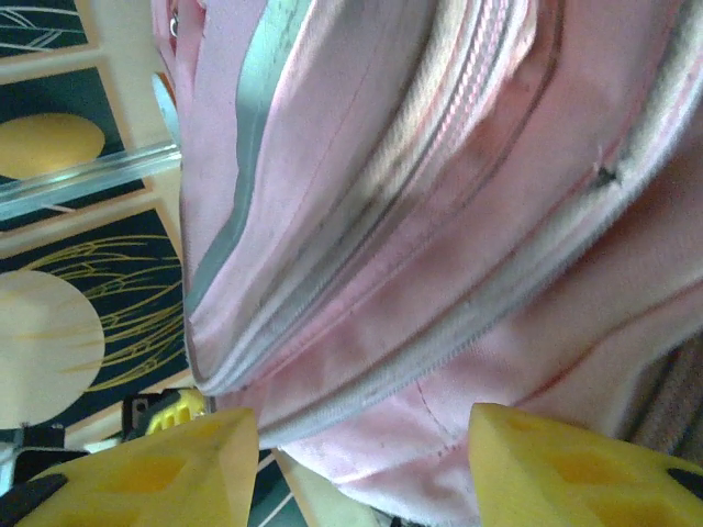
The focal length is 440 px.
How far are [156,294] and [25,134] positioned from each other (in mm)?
319

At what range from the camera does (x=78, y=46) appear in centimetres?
57.1

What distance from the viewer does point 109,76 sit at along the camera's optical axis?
0.638 meters

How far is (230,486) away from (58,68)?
0.706 m

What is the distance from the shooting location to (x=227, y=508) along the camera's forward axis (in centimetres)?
7.5

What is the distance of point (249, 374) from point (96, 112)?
70.7cm

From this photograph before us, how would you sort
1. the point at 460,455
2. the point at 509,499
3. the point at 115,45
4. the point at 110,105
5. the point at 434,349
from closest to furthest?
1. the point at 509,499
2. the point at 434,349
3. the point at 460,455
4. the point at 115,45
5. the point at 110,105

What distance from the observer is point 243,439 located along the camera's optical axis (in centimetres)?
8.4

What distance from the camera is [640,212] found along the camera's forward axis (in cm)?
7.4

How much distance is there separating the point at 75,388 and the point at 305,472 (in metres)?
0.413

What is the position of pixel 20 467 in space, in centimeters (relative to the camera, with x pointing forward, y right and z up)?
(21.7, -16.7, -10.1)

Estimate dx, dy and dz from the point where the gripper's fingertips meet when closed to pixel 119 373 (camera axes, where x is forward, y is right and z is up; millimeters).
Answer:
(638, -396, -145)

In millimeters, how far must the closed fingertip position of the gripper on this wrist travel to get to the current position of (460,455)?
41

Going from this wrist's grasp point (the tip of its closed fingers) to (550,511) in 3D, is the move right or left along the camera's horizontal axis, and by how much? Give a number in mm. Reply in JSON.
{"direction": "right", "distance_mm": 24}

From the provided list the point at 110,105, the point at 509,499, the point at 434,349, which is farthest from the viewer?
the point at 110,105

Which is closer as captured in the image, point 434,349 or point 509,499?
point 509,499

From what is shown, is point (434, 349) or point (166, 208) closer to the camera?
point (434, 349)

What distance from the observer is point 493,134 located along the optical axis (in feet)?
0.283

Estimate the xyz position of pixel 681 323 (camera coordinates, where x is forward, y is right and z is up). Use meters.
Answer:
(0.072, 0.055, -0.009)

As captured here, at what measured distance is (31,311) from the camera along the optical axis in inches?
28.38

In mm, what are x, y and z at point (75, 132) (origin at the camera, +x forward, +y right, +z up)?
(707, -454, 224)

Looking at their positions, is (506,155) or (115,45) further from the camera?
(115,45)

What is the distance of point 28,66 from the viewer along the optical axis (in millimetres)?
564

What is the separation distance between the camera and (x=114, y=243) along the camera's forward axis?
0.791 m

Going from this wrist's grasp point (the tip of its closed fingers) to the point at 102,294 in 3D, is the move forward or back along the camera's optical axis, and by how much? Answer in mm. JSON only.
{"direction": "forward", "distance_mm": 667}

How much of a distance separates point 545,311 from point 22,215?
91.9 cm

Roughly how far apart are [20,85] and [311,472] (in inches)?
29.25
